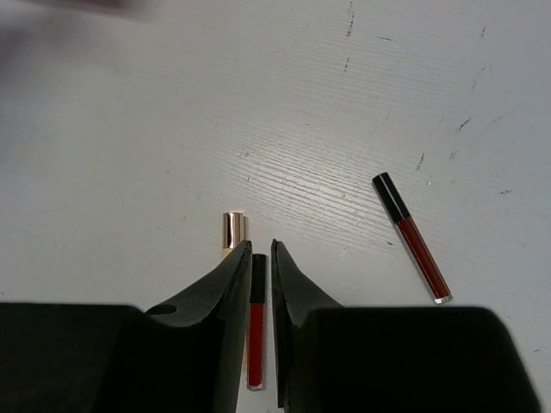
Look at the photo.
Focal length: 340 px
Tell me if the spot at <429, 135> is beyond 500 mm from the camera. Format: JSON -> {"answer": false}
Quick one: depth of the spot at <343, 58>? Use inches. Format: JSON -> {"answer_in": 11.4}
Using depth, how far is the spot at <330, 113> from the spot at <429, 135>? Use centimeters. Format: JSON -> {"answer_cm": 8.1}
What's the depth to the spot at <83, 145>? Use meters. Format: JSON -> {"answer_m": 0.329}
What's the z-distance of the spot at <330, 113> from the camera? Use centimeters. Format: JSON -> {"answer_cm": 28.4}
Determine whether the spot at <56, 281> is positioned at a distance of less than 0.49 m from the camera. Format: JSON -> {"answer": true}
